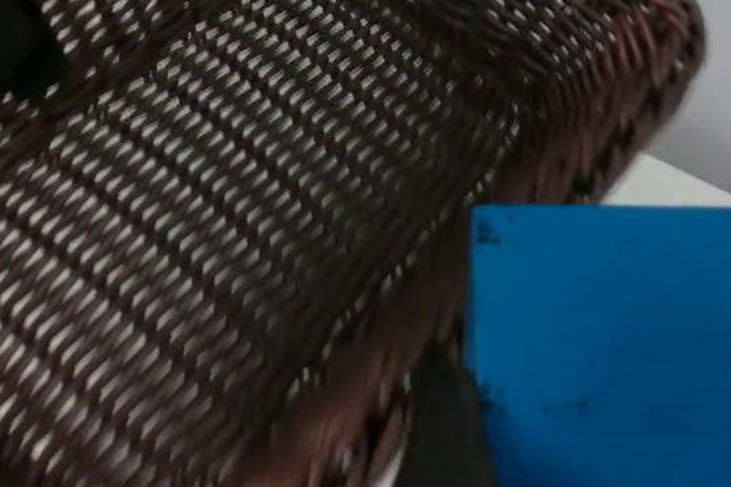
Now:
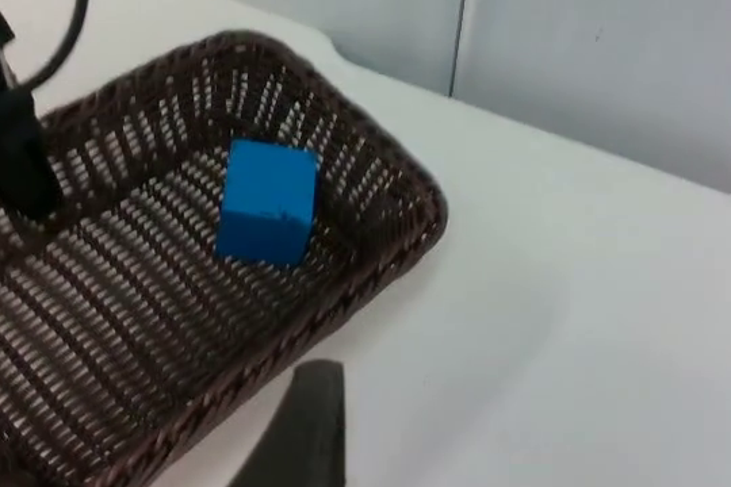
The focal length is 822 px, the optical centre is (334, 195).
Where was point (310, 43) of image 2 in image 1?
out of view
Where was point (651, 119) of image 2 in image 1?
[703, 116]
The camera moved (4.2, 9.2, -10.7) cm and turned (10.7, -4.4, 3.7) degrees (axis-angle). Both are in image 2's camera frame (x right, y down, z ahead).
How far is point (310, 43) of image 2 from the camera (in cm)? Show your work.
Same point in image 1: out of view, so can't triangulate
Depth by eye: about 75.5 cm
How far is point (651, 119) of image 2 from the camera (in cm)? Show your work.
Same point in image 1: (703, 116)
Lens distortion: small
Corrected for the turn = (703, 116) rotated by (-10.7, 4.4, -3.7) degrees = (779, 243)
Parallax in x = 779 - 651 = 128 px
Pixels from centre = 779 - 334 = 445 px
Depth = (focal length * move right - pixels from centre * move ahead) / parallax = (822 * 4.2 - 445 * (-10.7)) / 128 = (3452.4 - (-4761.5)) / 128 = 8213.9 / 128 = 64.2 cm
